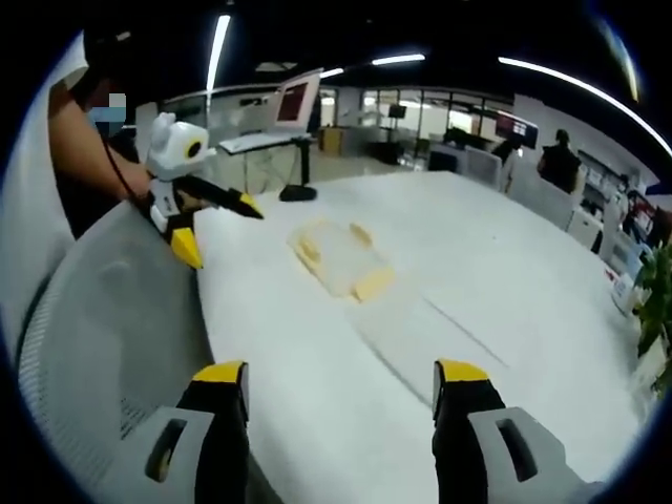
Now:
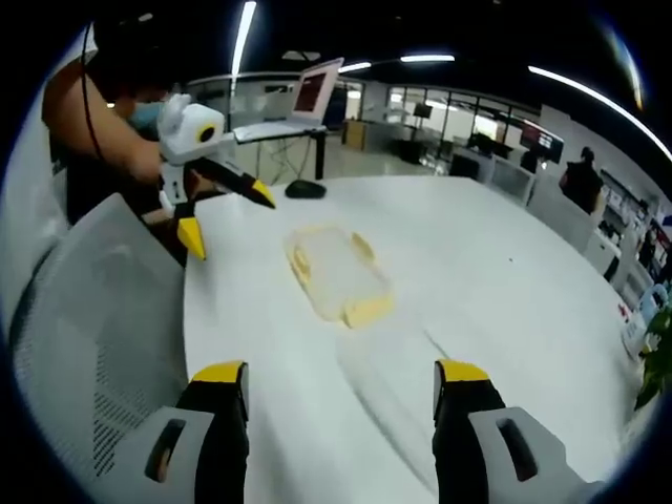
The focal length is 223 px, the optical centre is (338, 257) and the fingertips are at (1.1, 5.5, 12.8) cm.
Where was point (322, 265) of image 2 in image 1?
[329, 251]
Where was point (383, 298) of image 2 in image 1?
[386, 276]
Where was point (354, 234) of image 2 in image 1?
[352, 225]
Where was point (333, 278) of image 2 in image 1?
[339, 263]
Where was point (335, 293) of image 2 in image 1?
[343, 274]
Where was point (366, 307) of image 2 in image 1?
[371, 284]
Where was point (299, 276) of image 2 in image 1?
[308, 263]
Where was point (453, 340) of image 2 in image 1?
[452, 306]
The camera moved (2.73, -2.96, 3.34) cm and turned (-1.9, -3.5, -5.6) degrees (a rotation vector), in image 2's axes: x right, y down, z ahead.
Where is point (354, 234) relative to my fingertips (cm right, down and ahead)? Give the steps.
Match in image 1: (352, 225)
Lens distortion: small
With the camera's turn undone = (352, 225) rotated by (1.9, 3.5, 5.6) degrees = (369, 219)
Parallax in x = 369 - 354 = 15 px
Pixels from centre = 369 - 338 = 31 px
Depth = (focal length * move right - pixels from centre * move ahead) / parallax = (223 * 2.73 - 31 * 3.34) / 15 = (608.79 - 103.54) / 15 = 505.25 / 15 = 33.7 cm
Right of the camera = (x - centre x) * depth / focal length = (354 - 338) * 33.7 / 223 = 2.4 cm
Down from the camera = (y - centre y) * depth / focal length = (234 - 257) * 33.7 / 223 = -3.5 cm
Offset = (right, down, depth) - fingertips = (2.4, -3.5, 33.7) - (1.1, 5.5, 12.8) = (1.3, -9.0, 20.9) cm
Between the fingers? no
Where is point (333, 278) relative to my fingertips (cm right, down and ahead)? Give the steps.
Match in image 1: (339, 263)
Lens distortion: small
With the camera's turn undone = (339, 263) rotated by (1.9, 3.5, 5.6) degrees = (352, 256)
Parallax in y = 256 - 278 = -22 px
Pixels from centre = 256 - 257 = -1 px
Depth = (focal length * move down - pixels from centre * move ahead) / parallax = (223 * (-2.96) - (-1) * 3.34) / (-22) = (-660.08 - (-3.34)) / (-22) = -656.74 / (-22) = 29.9 cm
Right of the camera = (x - centre x) * depth / focal length = (333 - 338) * 29.9 / 223 = -0.7 cm
Down from the camera = (y - centre y) * depth / focal length = (278 - 257) * 29.9 / 223 = 2.8 cm
Offset = (right, down, depth) - fingertips = (-0.7, 2.8, 29.9) - (1.1, 5.5, 12.8) = (-1.8, -2.7, 17.1) cm
Between the fingers? no
